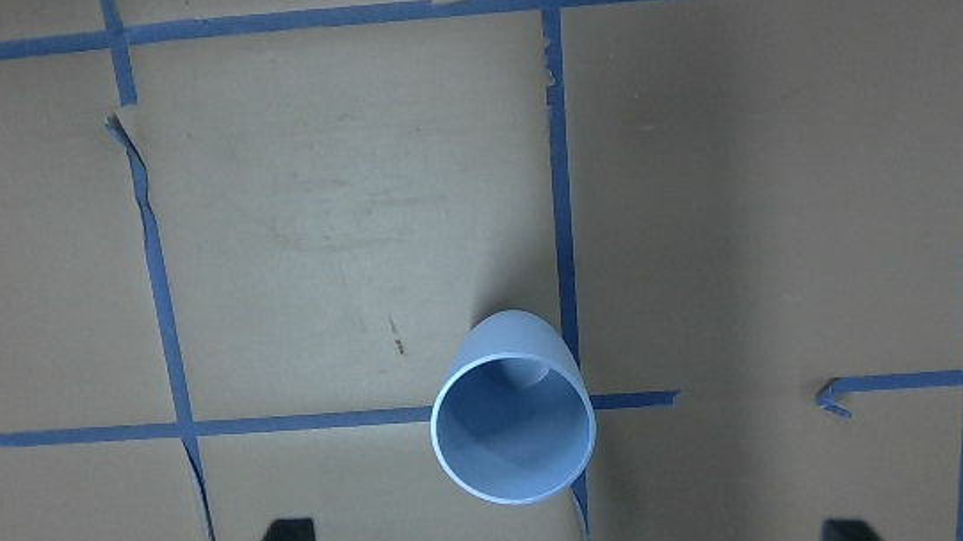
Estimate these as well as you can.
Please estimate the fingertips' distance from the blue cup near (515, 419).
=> 0.316m.
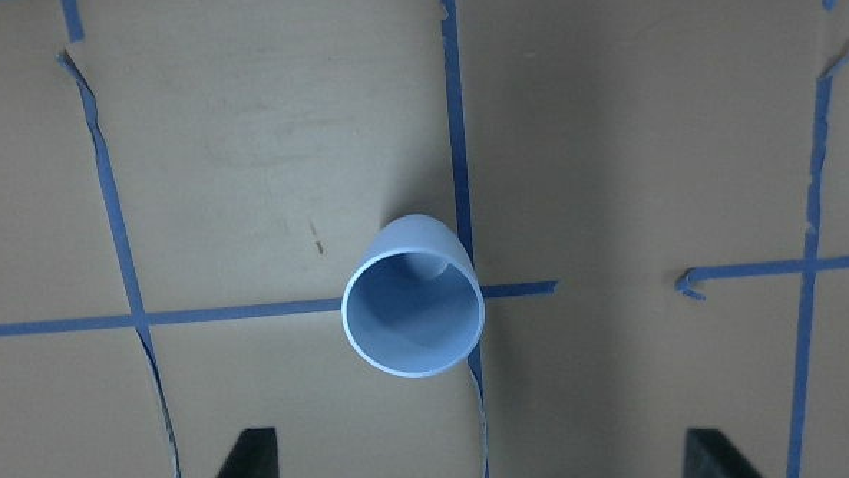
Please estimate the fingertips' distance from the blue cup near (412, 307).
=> 0.284m.
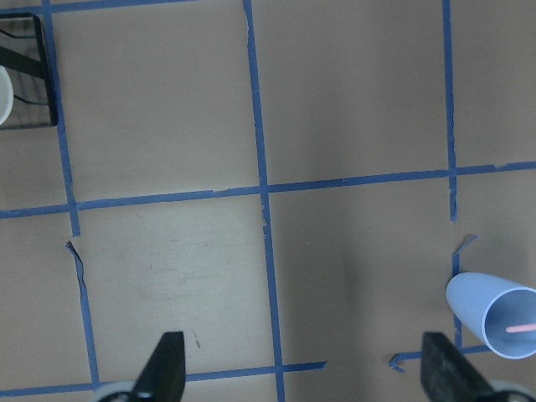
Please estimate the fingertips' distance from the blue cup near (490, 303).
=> 0.331m.
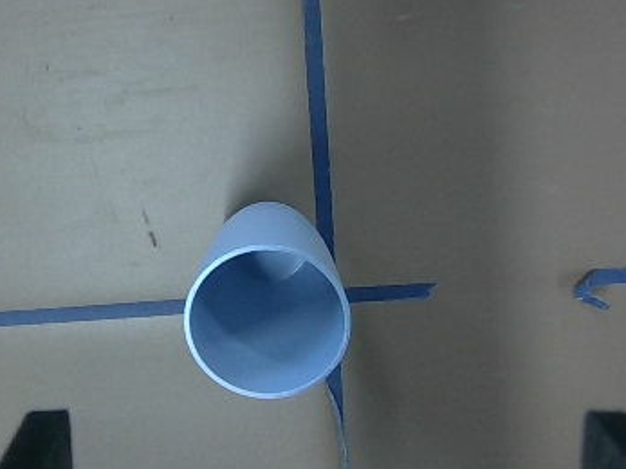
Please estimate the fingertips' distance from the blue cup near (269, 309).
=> 0.319m.
